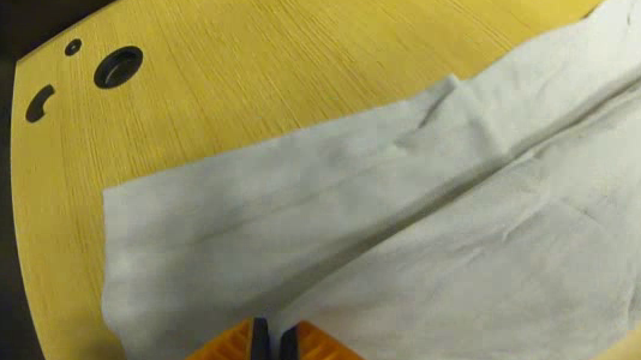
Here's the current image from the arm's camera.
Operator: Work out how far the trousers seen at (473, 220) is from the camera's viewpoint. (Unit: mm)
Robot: 188
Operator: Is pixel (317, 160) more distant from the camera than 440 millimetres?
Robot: nope
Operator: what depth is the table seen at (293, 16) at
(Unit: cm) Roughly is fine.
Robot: 29
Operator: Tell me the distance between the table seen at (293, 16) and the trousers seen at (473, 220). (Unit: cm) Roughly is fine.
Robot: 22
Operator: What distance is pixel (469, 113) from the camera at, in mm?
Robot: 219
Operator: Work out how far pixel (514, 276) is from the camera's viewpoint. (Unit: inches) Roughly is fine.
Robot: 7
